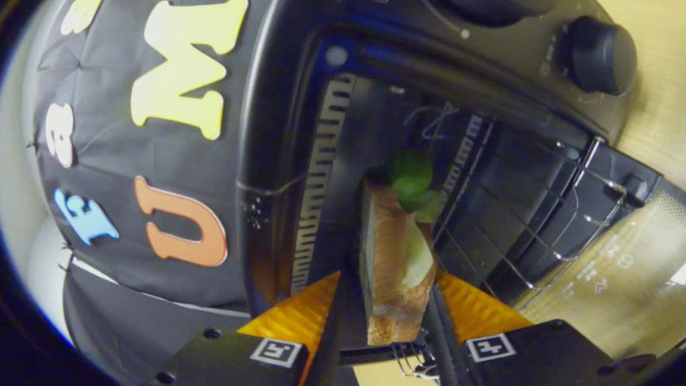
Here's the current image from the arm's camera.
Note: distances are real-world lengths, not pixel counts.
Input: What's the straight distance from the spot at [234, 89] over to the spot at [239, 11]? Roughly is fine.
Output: 194 millimeters.
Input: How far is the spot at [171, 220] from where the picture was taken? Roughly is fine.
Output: 635 millimeters.
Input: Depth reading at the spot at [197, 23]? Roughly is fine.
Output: 401 millimeters.
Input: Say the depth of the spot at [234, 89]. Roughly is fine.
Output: 470 millimeters.
